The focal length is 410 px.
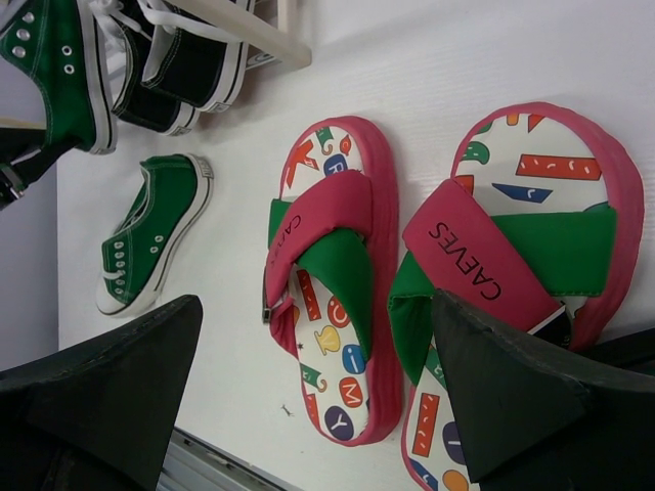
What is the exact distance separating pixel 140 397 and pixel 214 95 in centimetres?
32.0

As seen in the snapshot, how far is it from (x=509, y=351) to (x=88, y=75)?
0.446 metres

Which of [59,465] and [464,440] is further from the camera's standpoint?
[464,440]

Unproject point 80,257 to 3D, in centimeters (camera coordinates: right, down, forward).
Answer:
(-41.4, 1.5, 66.6)

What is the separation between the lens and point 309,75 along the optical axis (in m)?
0.360

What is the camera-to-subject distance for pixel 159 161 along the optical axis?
406 millimetres

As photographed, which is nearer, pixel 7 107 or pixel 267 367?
pixel 267 367

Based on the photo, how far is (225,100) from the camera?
374mm

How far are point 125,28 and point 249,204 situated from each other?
0.189 meters

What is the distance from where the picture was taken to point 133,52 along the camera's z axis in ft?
1.184

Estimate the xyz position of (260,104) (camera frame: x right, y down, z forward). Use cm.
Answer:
(-6.8, -14.2, 39.9)

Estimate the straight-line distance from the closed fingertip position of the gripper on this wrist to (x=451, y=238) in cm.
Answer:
8.2

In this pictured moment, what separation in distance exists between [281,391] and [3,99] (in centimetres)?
70.1

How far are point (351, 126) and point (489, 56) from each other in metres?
0.102

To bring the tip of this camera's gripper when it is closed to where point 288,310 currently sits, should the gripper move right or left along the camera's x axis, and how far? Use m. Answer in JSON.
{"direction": "left", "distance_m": 0.027}

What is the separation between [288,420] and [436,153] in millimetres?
274

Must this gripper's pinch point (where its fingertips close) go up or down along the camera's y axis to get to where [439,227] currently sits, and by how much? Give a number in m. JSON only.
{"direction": "up", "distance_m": 0.029}

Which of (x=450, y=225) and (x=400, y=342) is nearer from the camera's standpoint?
(x=450, y=225)

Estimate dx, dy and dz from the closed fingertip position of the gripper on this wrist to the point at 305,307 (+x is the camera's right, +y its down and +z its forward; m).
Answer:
(-0.013, 0.026, 0.165)

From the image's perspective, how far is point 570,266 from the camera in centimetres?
19.2

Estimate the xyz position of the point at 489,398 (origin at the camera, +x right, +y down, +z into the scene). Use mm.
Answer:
(38, 36, 96)

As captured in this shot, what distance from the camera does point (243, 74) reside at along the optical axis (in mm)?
367

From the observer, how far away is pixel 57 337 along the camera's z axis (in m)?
0.767

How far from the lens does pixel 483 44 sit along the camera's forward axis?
0.267 meters

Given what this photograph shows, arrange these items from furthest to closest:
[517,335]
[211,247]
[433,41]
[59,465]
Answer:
1. [211,247]
2. [433,41]
3. [517,335]
4. [59,465]

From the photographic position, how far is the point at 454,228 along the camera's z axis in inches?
7.67

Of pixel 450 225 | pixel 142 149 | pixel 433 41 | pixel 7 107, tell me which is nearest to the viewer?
pixel 450 225
